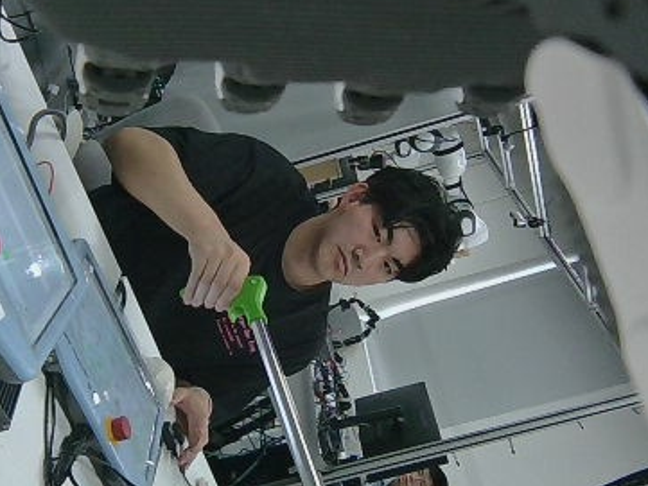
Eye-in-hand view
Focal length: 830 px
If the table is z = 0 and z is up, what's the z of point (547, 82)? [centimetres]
It's 34.9 centimetres up.
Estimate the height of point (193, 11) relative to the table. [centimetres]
Its height is 31.6 centimetres.
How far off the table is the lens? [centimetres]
It's 33.3 centimetres up.
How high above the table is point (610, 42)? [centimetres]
Its height is 35.3 centimetres.
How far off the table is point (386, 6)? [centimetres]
Its height is 33.5 centimetres.
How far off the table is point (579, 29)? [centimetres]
It's 35.2 centimetres up.
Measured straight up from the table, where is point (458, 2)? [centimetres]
It's 34.2 centimetres up.
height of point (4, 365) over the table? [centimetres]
Its height is 0.0 centimetres.
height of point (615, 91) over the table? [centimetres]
Its height is 35.3 centimetres.
